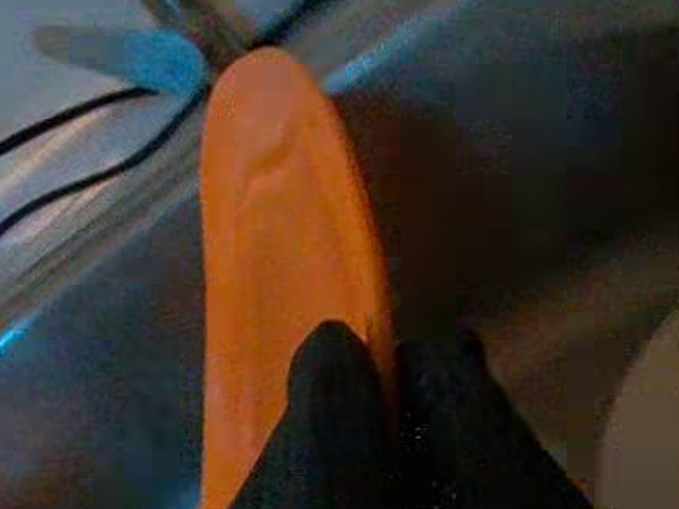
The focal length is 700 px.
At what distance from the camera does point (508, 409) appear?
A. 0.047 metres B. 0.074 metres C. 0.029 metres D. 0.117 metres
B
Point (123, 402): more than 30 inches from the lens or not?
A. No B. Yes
A
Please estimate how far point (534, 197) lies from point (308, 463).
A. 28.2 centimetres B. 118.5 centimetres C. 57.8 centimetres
A
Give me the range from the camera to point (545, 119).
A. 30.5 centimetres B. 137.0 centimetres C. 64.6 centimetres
A
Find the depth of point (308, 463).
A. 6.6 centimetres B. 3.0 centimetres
A
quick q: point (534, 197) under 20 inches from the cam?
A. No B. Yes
B
